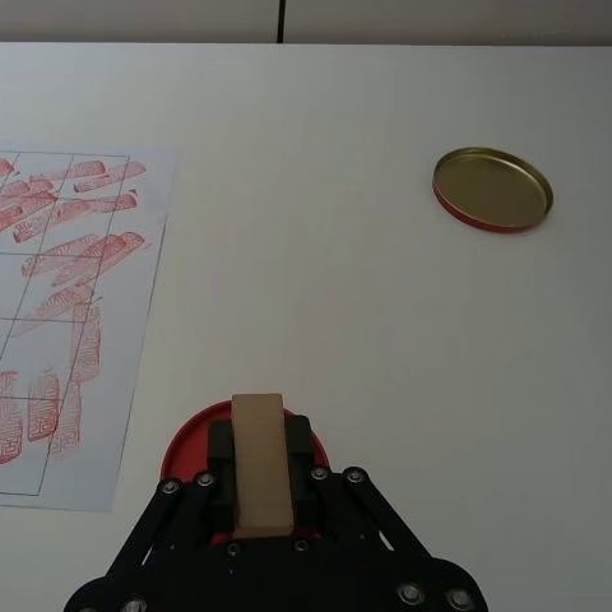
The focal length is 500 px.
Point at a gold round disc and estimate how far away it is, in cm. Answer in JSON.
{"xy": [492, 190], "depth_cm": 30.3}
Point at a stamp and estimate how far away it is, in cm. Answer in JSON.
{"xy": [260, 490], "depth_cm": 14.8}
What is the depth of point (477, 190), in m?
0.302
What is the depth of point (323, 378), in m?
0.234
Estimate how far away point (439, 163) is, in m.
0.306
